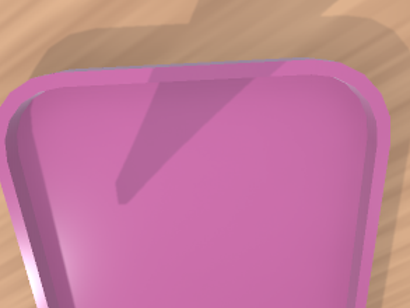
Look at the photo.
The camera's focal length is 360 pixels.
Q1. does the tray at <197, 228> sit further than 2 inches away from the lens
Answer in JSON.
A1. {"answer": true}

Q2. Need depth of point <269, 22> from the camera. (Unit: inches) Answer in JSON.
A2. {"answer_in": 4.1}

Q3. What's the z-distance of point <266, 28> from the camera? (Unit: inches) Answer in JSON.
A3. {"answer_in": 4.1}

Q4. Checking: how far is point <161, 289> from my camera right now? (Unit: inches) Answer in JSON.
A4. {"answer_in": 5.1}

Q5. What's the depth of point <252, 8> in this frame? (Unit: inches) Answer in JSON.
A5. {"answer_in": 4.1}

